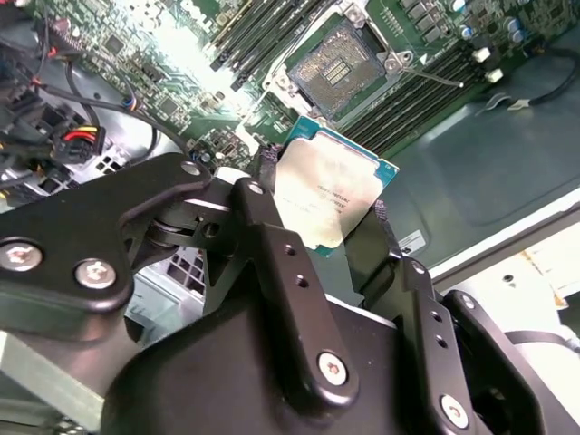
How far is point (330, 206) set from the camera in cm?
14.8

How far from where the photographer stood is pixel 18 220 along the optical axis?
0.063 meters

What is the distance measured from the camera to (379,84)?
284mm

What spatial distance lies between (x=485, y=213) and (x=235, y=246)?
0.540 ft

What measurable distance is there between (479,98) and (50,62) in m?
0.344

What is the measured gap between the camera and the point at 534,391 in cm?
8.5

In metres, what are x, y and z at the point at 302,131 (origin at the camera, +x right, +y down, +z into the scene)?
(0.005, -0.032, 0.138)

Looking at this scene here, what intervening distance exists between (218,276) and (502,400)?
81mm

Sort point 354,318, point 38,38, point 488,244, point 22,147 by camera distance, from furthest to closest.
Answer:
point 38,38
point 22,147
point 488,244
point 354,318

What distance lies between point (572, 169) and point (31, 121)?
328mm

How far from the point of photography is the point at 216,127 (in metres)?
0.311

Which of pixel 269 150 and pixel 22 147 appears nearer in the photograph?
pixel 269 150

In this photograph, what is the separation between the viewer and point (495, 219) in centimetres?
20.1

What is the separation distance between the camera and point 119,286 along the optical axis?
0.204ft

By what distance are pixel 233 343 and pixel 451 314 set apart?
7.6 cm

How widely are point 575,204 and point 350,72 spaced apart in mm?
177

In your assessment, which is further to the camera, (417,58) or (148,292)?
(148,292)

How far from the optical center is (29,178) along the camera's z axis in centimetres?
25.8

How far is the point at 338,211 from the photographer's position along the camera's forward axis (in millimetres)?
149

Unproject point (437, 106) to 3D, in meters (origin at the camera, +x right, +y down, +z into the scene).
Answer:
(0.122, -0.089, 0.293)

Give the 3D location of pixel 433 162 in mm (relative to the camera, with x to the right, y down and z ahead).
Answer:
(113, -41, 279)

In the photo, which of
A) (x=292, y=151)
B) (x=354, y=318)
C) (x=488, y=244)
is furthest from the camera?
(x=488, y=244)
